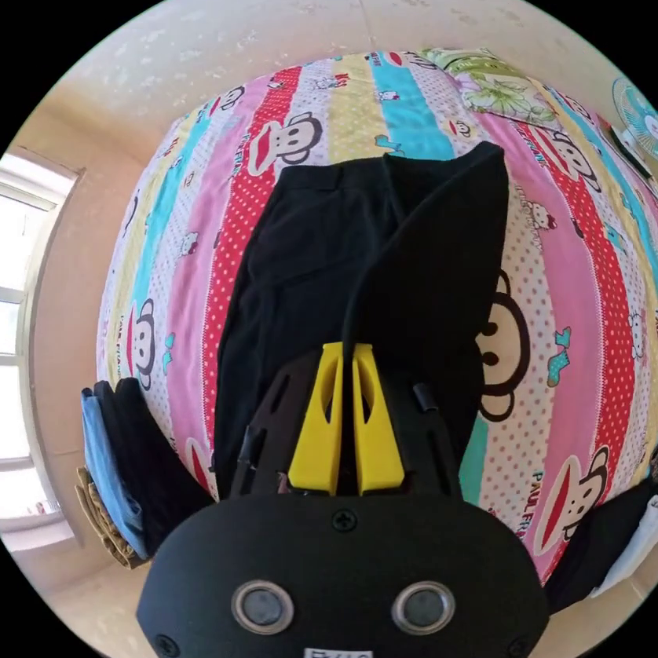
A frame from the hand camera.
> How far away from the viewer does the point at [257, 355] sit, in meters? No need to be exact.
0.29 m
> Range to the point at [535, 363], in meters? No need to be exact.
0.20 m
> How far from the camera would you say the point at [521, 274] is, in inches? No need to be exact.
9 in
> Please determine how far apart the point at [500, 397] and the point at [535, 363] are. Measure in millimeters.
68 mm
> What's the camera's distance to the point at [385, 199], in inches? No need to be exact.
11 in
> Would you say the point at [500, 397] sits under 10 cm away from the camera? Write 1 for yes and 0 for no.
0
